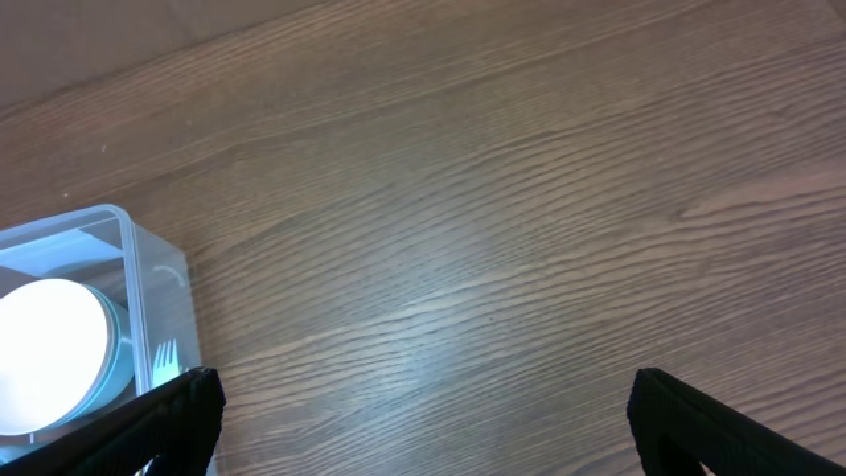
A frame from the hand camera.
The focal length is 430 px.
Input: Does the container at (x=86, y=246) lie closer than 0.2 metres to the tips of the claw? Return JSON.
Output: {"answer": false}
